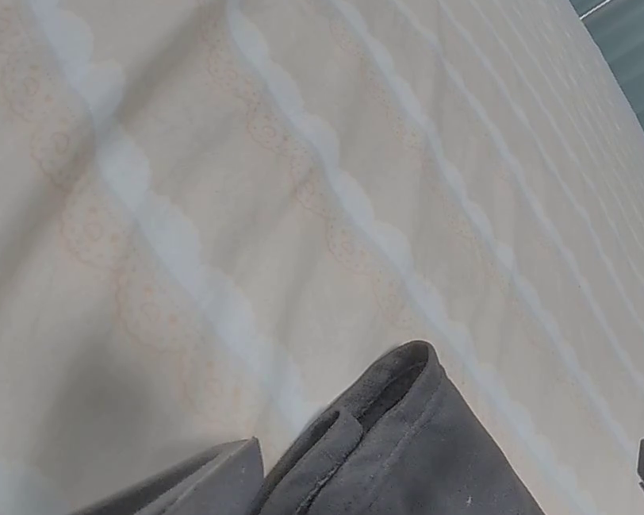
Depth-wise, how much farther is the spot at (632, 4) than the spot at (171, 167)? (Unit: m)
0.827

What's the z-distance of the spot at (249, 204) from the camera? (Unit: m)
0.148

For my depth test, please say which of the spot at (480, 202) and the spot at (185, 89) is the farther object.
spot at (480, 202)

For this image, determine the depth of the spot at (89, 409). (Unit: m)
0.103

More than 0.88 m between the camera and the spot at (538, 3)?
No

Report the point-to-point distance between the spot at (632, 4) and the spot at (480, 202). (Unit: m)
1.425

